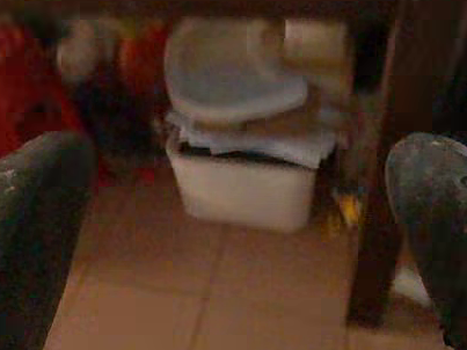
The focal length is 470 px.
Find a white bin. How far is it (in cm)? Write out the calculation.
Location: (234, 191)
Endpoints: (175, 173), (310, 207)
Size in the image = √((310 − 175)² + (207 − 173)²) = 139 px
Actual size ≈ 28.3 cm
Depth = focal length × actual size ÷ size in the image = 470 × 28.3 ÷ 139 = 95.7 cm
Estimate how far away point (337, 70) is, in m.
0.976
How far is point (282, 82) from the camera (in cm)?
95.0
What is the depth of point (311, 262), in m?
0.945
